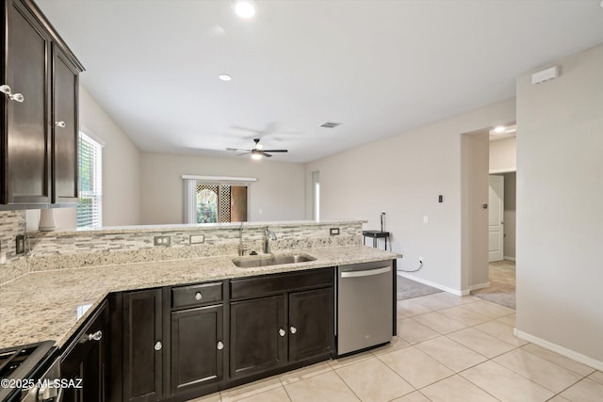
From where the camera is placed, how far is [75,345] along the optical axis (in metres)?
1.17

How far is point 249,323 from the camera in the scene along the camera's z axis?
1.98 metres

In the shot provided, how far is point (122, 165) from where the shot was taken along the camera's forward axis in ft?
15.6

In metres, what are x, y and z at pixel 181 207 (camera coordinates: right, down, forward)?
(-3.38, 0.19, 7.29)

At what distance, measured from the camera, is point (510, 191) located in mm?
6254

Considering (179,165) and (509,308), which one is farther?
(179,165)

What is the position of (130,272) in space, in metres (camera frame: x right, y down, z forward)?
(-1.26, 0.53, 1.91)

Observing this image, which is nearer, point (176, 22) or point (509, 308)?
point (176, 22)

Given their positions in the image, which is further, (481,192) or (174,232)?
(481,192)

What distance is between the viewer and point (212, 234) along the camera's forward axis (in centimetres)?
241

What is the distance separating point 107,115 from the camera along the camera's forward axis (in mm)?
3836

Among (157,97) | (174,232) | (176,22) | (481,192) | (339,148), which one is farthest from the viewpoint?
(339,148)

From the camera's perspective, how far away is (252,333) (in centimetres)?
199

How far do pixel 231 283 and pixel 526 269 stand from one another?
2.94 meters

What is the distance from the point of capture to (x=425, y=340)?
2.68m

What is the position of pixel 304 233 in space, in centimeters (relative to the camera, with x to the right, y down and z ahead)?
(4, 34, 278)

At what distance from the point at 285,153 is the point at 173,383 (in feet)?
20.0

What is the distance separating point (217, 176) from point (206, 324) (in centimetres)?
622

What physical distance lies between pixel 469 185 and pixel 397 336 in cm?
265

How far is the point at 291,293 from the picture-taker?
83.6 inches

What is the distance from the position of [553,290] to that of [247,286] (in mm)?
2874

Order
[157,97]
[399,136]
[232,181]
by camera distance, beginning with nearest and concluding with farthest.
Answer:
[157,97], [399,136], [232,181]

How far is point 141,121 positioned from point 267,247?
3344 millimetres
